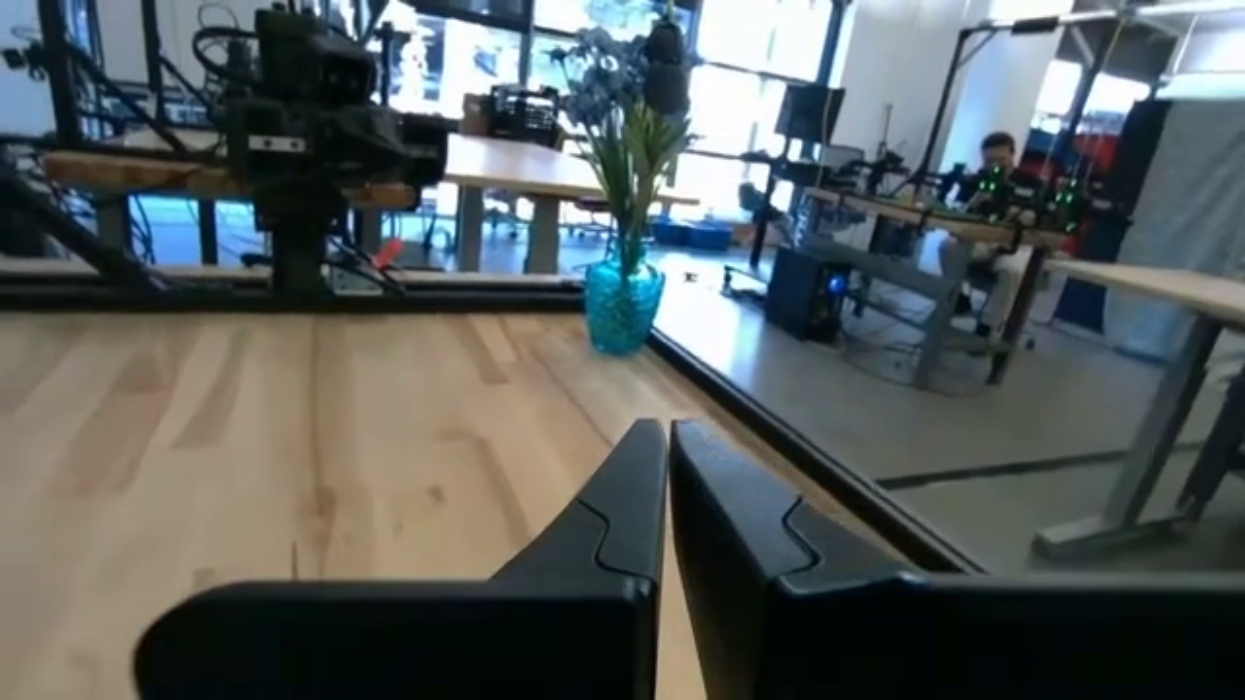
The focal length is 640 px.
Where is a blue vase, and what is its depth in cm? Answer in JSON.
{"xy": [619, 294], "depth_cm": 66.0}
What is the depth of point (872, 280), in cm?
390.4
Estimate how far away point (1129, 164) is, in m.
4.424
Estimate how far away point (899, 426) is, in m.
2.709
